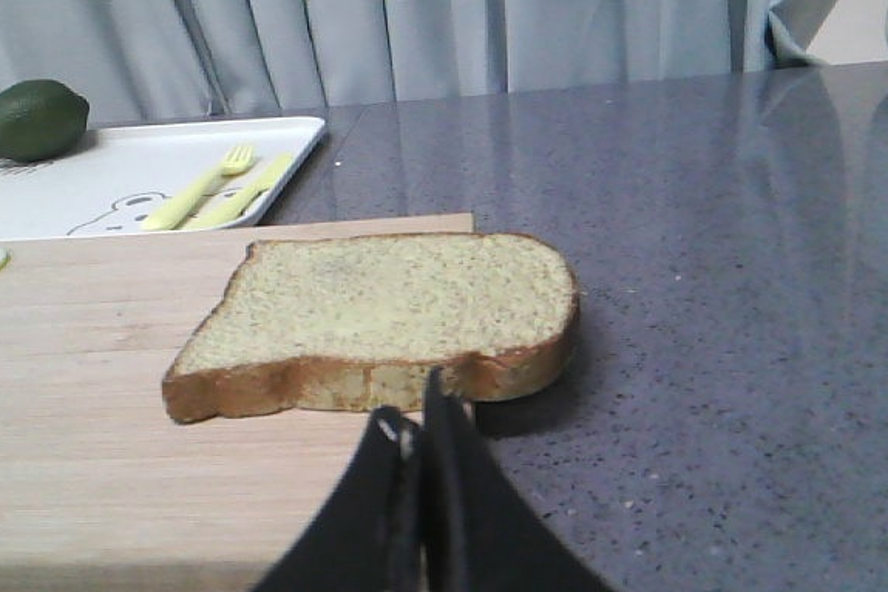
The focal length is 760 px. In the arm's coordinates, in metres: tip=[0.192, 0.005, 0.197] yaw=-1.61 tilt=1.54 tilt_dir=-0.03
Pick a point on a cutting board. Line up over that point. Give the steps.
Cutting board: pixel (61, 487)
Where the gripper would land: below the image
Error right in the image ≈ -0.119 m
Error up in the image ≈ 0.092 m
Image right, in the arm's axes = (cos(yaw), sin(yaw)) = (cos(-1.61), sin(-1.61)) = (-0.039, -0.999)
Image up, in the arm's axes = (-sin(yaw), cos(yaw)) = (0.999, -0.039)
Move = error right × image right + error up × image up = -0.119 × (-0.039, -0.999) + 0.092 × (0.999, -0.039) = (0.097, 0.115) m
New position = tip + move = (0.192, 0.005) + (0.097, 0.115) = (0.289, 0.120) m
Length of the move = √(0.097² + 0.115²) = 0.150 m
Lined up to begin with (within 0.02 m)? 0.150 ≥ 0.02, so no
